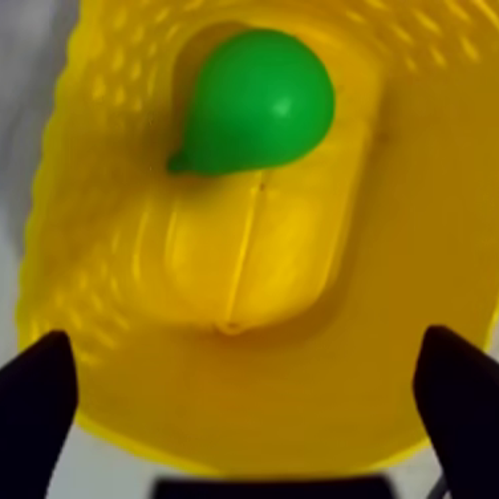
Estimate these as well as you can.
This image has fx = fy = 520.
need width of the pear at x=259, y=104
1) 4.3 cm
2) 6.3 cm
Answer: 2
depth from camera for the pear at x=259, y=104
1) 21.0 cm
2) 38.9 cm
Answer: 1
